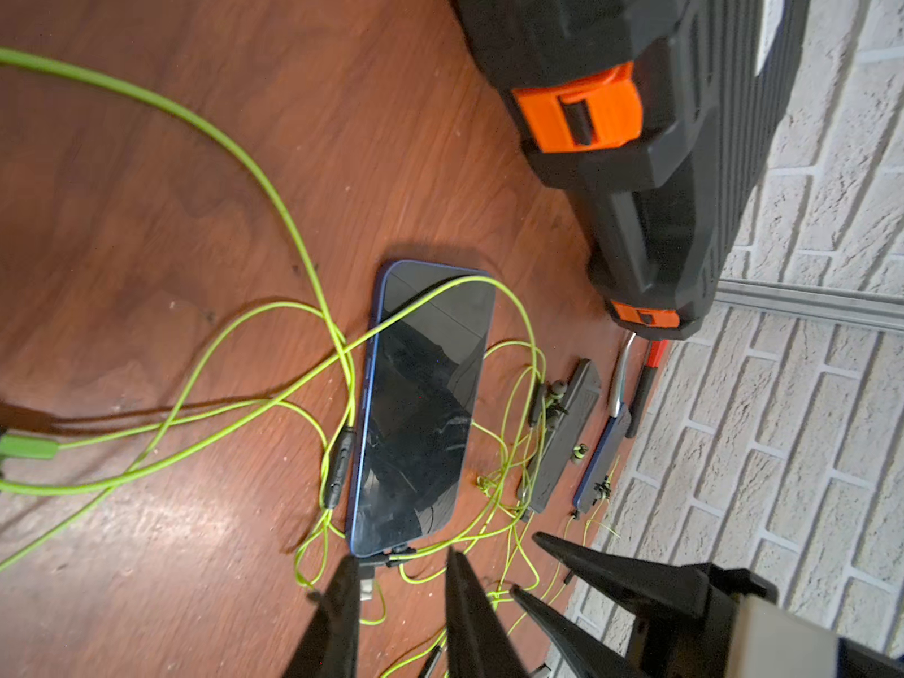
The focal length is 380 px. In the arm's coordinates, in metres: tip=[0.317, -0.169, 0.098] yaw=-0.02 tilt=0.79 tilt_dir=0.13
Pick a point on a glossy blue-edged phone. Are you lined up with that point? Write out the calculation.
Glossy blue-edged phone: pixel (424, 359)
Spot straight below the gripper: (259, 431)
Error right in the picture ≈ 0.083 m
Error up in the picture ≈ 0.009 m
Picture right, in the arm's axes = (cos(yaw), sin(yaw)) = (cos(-0.02), sin(-0.02)) = (1.000, -0.020)
Picture up, in the arm's axes = (-sin(yaw), cos(yaw)) = (0.020, 1.000)
Move = error right · picture right + error up · picture up = 0.083 · (1.000, -0.020) + 0.009 · (0.020, 1.000) = (0.083, 0.007) m
Goal = tip + move = (0.317, -0.169) + (0.083, 0.007) = (0.400, -0.162) m
Distance to move = √(0.083² + 0.007²) = 0.083 m
Lined up (within 0.02 m)? 0.083 ≥ 0.02, so no
